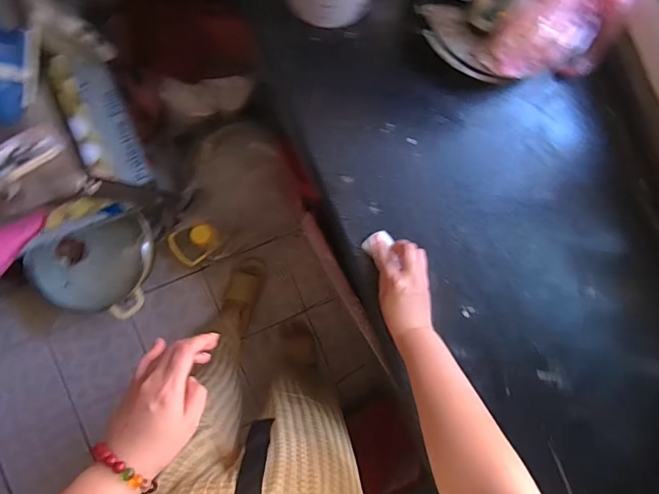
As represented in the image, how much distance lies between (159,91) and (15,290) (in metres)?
0.701

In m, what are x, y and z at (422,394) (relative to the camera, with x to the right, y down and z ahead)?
(0.107, 0.167, 0.499)

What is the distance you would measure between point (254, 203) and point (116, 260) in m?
0.357

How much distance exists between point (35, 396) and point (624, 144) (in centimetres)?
161.8

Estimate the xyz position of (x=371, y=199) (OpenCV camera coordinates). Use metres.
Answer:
(0.063, -0.072, 0.626)

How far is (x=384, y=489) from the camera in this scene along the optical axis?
102.5 cm

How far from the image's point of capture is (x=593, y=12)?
1.826 ft

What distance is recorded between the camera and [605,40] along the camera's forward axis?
0.588 m

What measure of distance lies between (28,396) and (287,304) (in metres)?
0.812

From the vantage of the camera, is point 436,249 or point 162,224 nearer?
point 436,249

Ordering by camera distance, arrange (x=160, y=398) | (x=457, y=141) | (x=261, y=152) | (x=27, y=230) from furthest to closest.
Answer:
(x=261, y=152) → (x=27, y=230) → (x=457, y=141) → (x=160, y=398)

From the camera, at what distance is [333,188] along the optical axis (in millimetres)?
627

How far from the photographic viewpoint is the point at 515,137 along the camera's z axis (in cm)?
63.7

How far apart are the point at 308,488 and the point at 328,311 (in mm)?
870

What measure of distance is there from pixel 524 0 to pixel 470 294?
16.16 inches

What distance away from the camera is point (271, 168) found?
0.926 meters

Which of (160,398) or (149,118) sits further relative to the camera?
(149,118)

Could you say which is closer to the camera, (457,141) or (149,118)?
(457,141)

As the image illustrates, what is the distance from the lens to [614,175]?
0.663 metres

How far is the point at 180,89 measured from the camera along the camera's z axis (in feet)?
3.387

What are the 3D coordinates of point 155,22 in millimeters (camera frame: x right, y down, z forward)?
(-390, -508, 931)

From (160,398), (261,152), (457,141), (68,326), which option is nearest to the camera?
(160,398)

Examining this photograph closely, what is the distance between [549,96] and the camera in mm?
627
